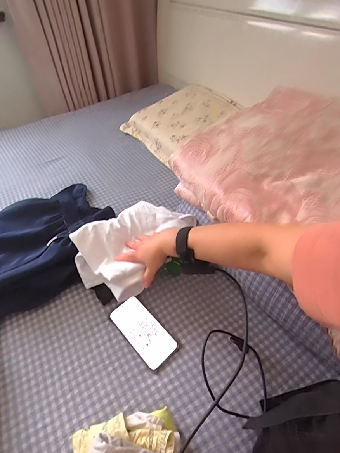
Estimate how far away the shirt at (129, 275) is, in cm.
63.5
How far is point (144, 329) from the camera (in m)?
0.56
